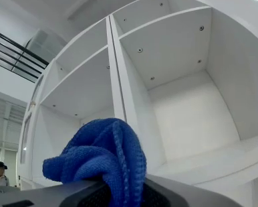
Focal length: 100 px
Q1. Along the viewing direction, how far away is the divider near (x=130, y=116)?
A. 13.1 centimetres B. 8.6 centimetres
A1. A. 13.1 centimetres

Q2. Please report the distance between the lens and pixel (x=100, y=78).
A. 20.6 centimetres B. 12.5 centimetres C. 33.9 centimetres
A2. C. 33.9 centimetres

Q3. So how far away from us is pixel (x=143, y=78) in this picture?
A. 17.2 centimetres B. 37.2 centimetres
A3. B. 37.2 centimetres

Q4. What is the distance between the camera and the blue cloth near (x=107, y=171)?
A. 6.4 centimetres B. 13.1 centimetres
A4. A. 6.4 centimetres

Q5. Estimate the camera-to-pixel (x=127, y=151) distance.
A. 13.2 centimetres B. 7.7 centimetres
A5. B. 7.7 centimetres

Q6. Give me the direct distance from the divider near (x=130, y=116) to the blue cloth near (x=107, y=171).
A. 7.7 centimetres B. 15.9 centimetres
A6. A. 7.7 centimetres

